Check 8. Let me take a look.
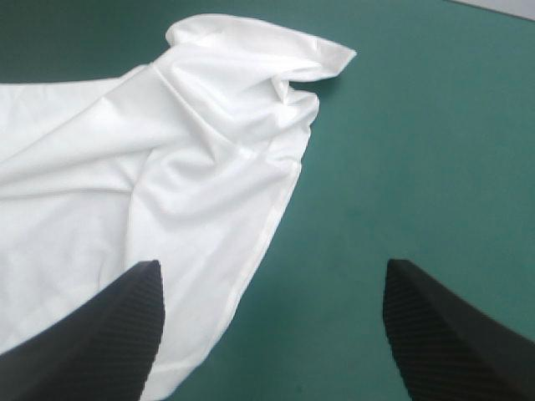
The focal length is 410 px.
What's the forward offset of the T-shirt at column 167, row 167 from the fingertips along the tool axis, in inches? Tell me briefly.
Roughly 8.5 inches ahead of the tips.

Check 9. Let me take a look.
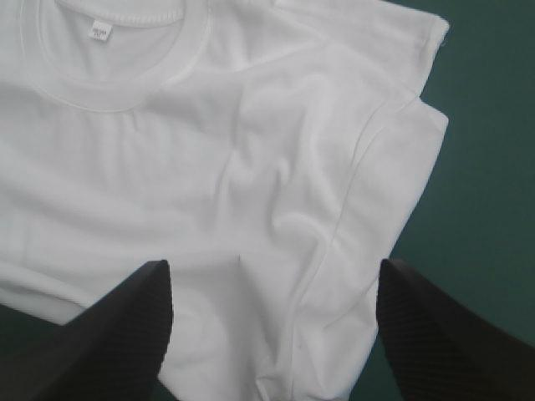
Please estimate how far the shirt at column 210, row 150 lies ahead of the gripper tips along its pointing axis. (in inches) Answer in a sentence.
That'd be 7.7 inches.

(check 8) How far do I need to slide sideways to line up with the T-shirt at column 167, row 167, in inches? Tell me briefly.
Around 3.3 inches left.

